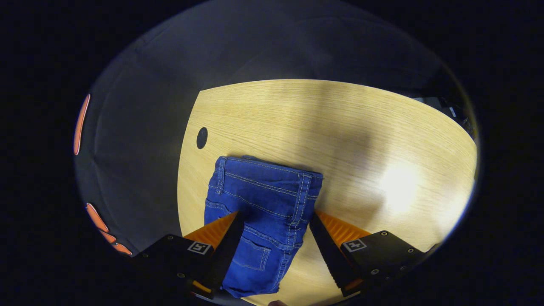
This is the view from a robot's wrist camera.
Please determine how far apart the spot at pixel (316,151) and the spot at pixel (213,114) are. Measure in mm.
252 millimeters.
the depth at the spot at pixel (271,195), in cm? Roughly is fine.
14 centimeters.
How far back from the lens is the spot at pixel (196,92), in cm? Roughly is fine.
35 centimeters.
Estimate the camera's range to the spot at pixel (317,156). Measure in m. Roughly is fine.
0.14 meters.
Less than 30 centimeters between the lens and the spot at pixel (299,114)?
Yes.
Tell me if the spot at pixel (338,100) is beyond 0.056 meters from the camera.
Yes.
